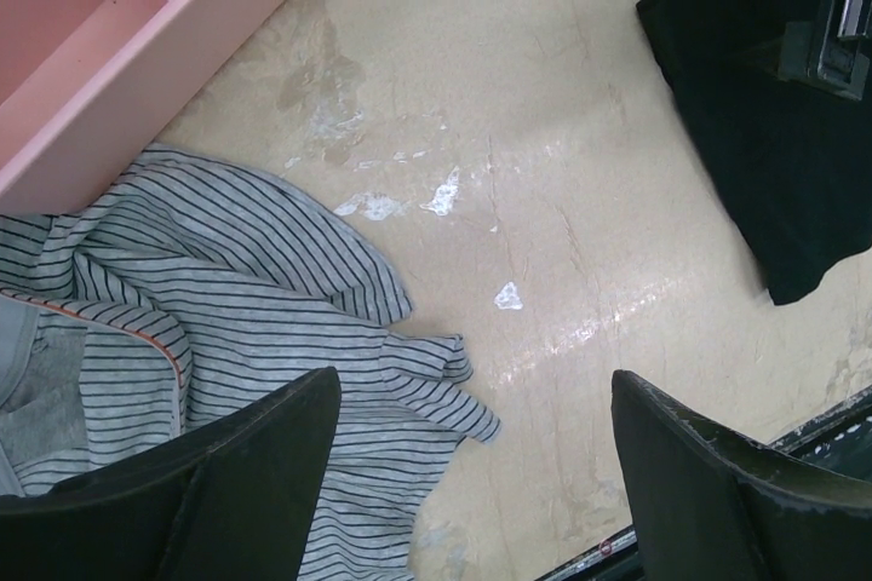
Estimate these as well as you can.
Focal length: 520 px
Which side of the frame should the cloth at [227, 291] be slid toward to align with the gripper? Right
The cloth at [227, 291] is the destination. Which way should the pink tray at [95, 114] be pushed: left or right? Right
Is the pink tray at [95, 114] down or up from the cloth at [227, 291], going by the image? Up
